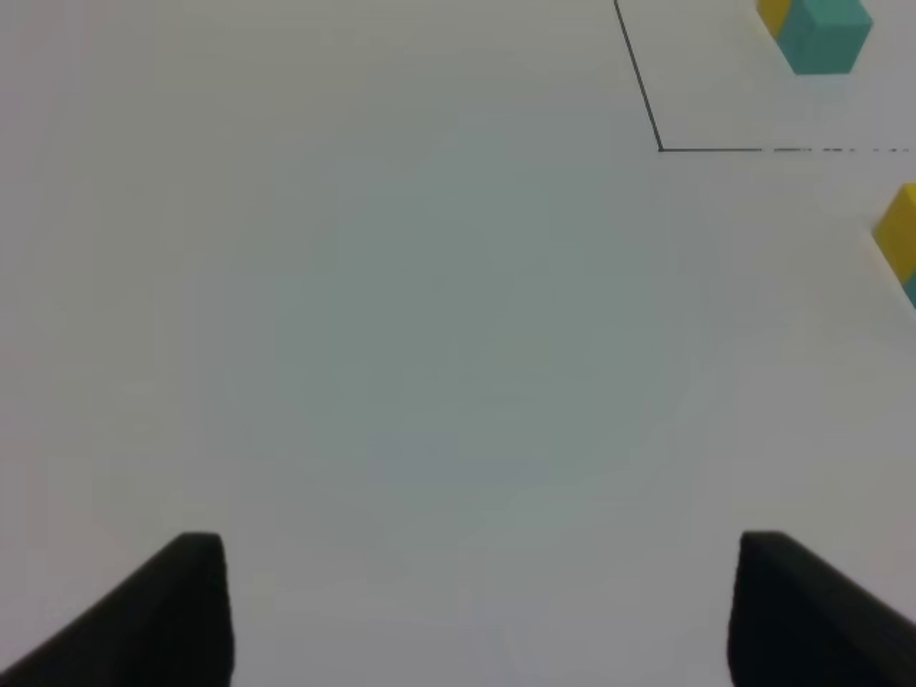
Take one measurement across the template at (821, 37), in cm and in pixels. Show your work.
Real span ≈ 5.5 cm
Opposite edges: (773, 37), (866, 37)
Apparent span = 866 − 773 = 93 px
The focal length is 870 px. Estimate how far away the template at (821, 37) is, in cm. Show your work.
Distance = focal length × real span / apparent span = 870 × 5.5 / 93 = 51.5 cm
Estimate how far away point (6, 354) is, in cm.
35.9
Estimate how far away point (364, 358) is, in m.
0.37
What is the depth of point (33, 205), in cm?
41.3
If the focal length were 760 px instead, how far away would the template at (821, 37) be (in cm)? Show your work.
Distance = focal length × real span / apparent span = 760 × 5.5 / 93 = 44.9 cm
